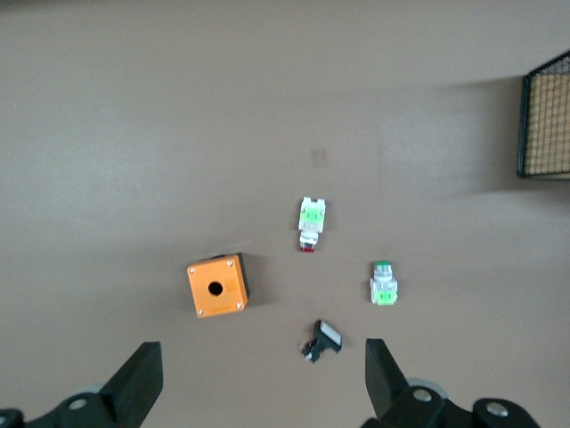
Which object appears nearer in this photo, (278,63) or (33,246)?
(278,63)

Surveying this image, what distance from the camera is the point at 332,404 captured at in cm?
57.6

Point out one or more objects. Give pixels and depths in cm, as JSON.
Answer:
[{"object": "table", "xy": [263, 362], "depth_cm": 57.5}]

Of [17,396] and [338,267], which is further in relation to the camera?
[17,396]

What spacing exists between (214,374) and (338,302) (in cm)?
24.4

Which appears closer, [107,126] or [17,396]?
[107,126]

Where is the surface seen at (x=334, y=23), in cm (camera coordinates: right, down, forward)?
(7.2, -30.1, 53.1)

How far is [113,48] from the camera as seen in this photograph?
0.547 meters

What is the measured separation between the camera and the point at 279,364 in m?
0.574

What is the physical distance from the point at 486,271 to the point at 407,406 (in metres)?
0.532

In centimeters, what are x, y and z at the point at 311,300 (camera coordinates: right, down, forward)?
(3.8, 13.4, 56.4)

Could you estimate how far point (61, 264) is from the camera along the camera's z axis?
0.577 meters

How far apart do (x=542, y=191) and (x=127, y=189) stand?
2.175 feet

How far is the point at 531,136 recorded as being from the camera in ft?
1.707

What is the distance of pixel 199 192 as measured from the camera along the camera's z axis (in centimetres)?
55.9

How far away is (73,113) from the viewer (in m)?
0.557

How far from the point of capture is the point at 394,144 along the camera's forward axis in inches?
21.32

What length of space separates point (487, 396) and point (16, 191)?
2.796ft
